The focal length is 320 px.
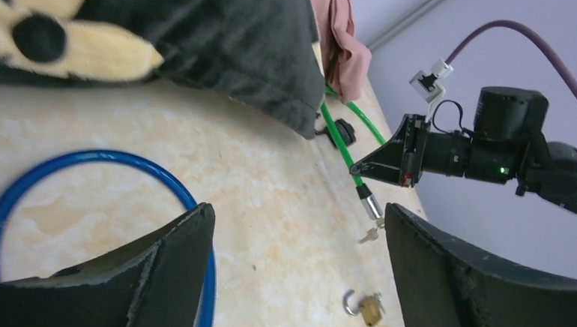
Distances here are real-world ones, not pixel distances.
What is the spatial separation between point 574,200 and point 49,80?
54.7cm

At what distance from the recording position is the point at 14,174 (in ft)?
0.828

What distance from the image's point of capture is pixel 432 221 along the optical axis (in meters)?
0.872

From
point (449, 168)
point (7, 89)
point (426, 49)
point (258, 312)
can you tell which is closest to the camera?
point (7, 89)

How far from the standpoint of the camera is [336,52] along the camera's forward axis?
23.78 inches

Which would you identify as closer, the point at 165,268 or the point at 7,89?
the point at 165,268

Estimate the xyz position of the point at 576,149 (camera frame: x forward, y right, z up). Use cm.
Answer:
(37.2, 34.5, 1.7)

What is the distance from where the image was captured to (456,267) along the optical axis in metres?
0.078

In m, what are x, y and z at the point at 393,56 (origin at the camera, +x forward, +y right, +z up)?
(0.975, 0.320, 0.324)

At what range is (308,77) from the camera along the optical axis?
1.315 ft

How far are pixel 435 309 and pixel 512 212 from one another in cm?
82.9

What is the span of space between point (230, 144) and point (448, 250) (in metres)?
0.367

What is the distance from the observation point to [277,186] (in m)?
0.461

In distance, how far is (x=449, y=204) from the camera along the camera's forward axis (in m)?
0.844

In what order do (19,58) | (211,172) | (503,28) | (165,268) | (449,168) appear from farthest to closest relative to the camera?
(503,28) > (449,168) > (211,172) > (19,58) > (165,268)

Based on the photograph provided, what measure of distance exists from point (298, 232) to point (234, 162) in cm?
13.1

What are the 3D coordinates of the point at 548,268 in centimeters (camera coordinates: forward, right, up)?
(69.6, 58.5, -23.5)

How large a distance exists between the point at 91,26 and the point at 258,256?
0.903ft

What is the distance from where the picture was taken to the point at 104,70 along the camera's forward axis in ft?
0.809

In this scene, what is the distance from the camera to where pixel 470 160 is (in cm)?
40.4

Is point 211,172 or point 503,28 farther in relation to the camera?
point 503,28

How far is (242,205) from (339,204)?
8.30 inches

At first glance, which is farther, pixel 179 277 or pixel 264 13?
pixel 264 13
